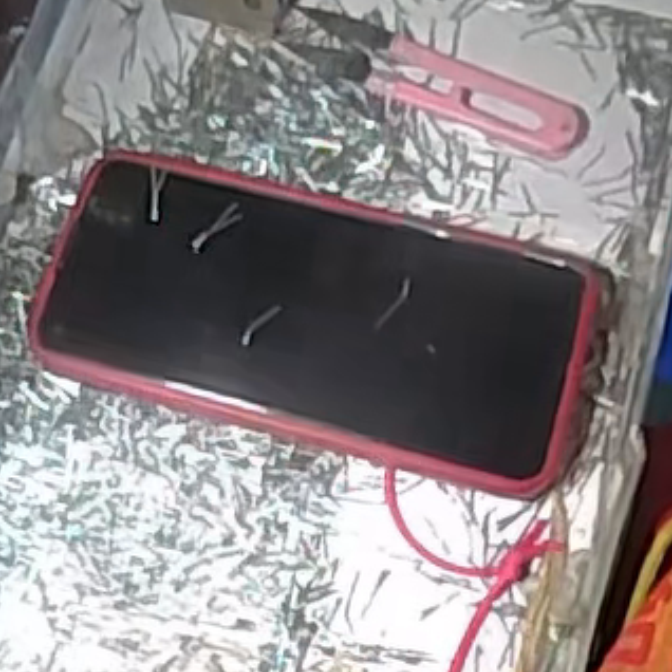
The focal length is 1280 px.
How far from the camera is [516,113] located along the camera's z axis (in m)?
0.43

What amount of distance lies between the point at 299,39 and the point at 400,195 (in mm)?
70

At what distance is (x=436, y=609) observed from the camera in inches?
14.27

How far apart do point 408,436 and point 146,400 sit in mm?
78

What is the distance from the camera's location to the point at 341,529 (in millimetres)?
373

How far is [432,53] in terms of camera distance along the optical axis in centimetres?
44.2

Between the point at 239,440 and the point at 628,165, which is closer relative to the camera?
the point at 239,440

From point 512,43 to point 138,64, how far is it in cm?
12.6

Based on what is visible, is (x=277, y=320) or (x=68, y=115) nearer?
(x=277, y=320)

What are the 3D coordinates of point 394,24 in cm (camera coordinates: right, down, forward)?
(1.9, -10.5, 44.9)

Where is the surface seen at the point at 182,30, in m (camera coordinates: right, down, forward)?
(-0.054, -0.105, 0.451)

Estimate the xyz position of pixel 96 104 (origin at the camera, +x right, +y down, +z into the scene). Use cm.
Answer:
(-8.2, -7.8, 43.6)

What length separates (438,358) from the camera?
0.38 m

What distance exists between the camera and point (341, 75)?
0.44 meters

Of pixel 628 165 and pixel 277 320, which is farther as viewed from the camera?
pixel 628 165

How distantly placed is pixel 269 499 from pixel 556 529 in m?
0.08

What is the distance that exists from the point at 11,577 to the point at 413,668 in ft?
0.39

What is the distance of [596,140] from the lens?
43.1cm

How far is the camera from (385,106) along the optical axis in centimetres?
43.3

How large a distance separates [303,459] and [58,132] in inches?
5.70

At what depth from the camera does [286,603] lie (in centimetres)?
36.2
